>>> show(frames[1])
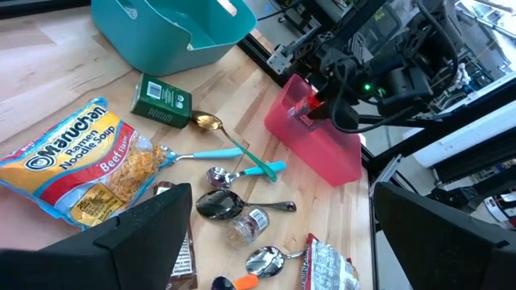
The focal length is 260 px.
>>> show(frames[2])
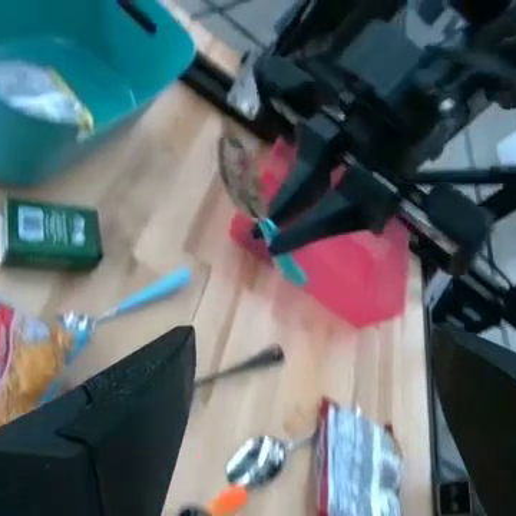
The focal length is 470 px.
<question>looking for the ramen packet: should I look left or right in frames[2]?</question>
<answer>right</answer>
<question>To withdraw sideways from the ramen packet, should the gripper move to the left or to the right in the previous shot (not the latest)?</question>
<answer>right</answer>
